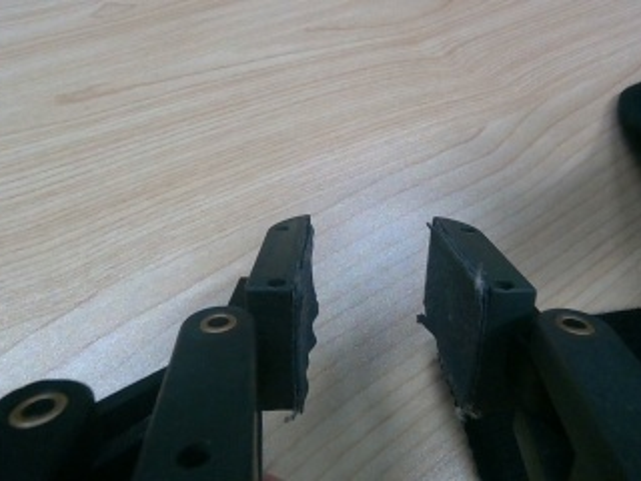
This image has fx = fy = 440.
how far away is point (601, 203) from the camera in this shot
Relative to the camera, point (601, 203) sits at a depth of 0.167m.
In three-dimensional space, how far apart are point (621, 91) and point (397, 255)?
In the real scene, point (621, 91) and point (397, 255) are separated by 0.157m, point to point.
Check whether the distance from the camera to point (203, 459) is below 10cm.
Yes.
